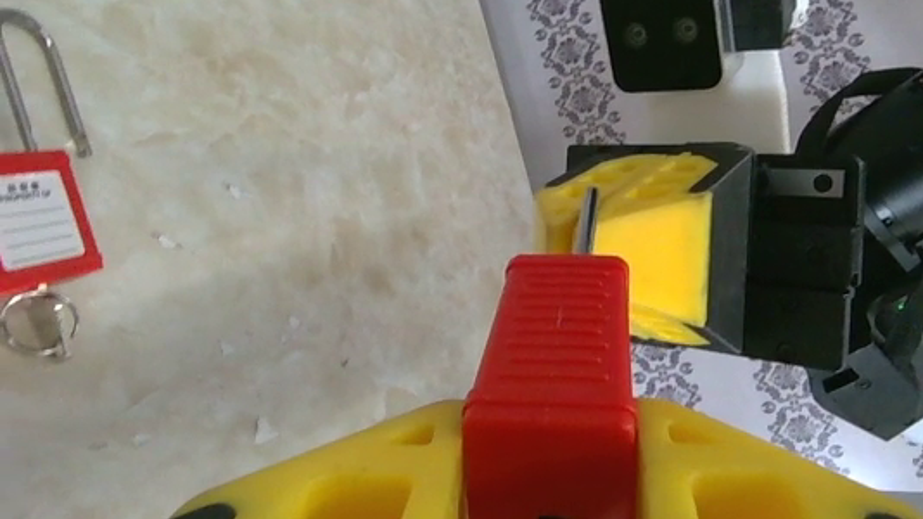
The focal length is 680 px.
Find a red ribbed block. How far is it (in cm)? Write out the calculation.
Pixel: (550, 412)
Edge pixels: (464, 428), (635, 418)
Size in pixels = sqrt((635 - 464)**2 + (428 - 418)**2) = 171 px
Actual size ~ 2.0 cm
Depth = focal length * actual size / size in pixels = 680 * 2.0 / 171 = 8.0 cm
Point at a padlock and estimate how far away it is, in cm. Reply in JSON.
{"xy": [47, 243], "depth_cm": 22.3}
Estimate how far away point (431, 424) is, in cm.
8.3
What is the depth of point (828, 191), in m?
0.215
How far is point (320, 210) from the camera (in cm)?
39.6
